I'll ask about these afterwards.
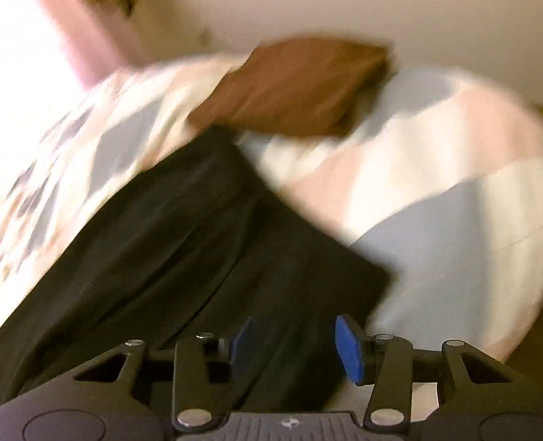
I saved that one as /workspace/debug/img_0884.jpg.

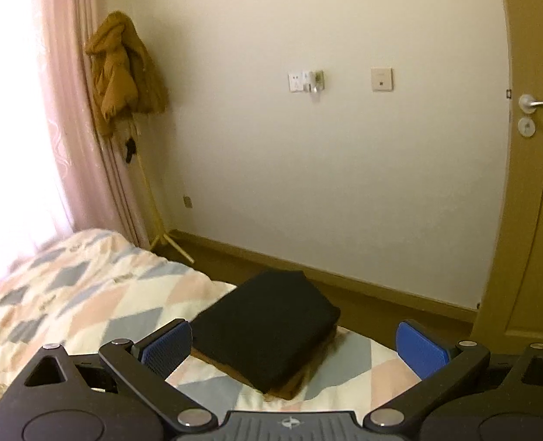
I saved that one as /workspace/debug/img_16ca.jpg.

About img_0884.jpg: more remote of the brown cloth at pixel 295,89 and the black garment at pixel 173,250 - the brown cloth
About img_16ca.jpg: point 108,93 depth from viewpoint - 59.4 inches
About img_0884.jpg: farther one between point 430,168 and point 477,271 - point 430,168
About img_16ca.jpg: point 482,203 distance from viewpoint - 41.3 inches
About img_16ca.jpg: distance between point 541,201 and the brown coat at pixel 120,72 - 76.3 inches
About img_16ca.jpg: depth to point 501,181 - 38.2 inches
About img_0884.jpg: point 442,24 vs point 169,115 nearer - point 169,115
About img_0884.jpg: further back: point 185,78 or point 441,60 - point 441,60
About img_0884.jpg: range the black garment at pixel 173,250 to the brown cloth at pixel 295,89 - 8.8 inches
